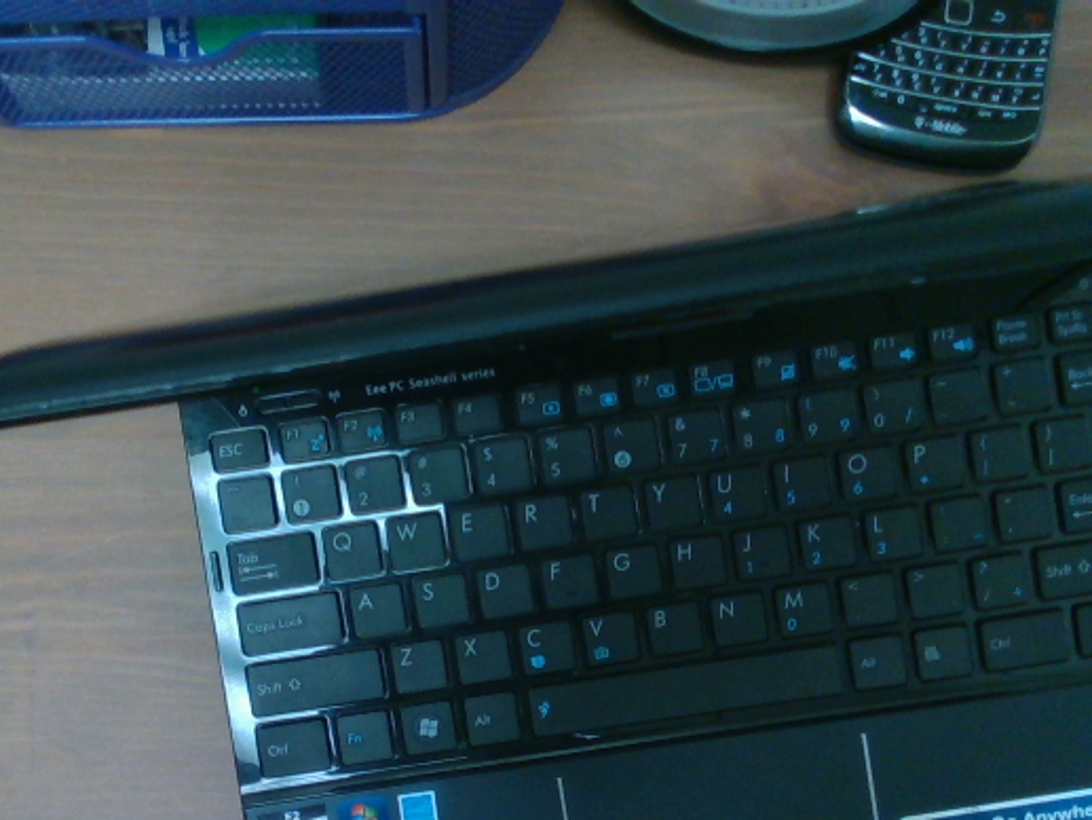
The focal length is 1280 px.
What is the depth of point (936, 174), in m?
0.379
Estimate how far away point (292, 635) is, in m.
0.346
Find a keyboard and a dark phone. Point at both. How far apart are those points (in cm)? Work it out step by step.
Keyboard: pixel (628, 558), depth ≈ 34.6 cm
Dark phone: pixel (949, 83), depth ≈ 36.8 cm
Offset across the image ≈ 16.4 cm
Depth offset = 36.8 − 34.6 = 2.2 cm
Distance = √(offset across the image² + depth offset²) = √(16.4² + 2.2²) = 16.5 cm
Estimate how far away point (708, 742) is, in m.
0.345
